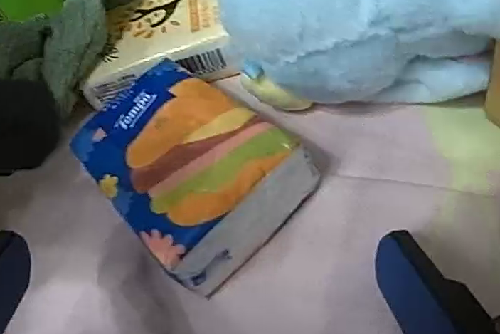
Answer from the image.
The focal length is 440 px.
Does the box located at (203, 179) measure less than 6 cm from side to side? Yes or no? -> Yes.
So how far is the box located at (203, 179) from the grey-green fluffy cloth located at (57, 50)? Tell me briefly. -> Best guess: 9.4 cm.
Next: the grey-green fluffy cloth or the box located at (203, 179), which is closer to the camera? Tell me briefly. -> the box
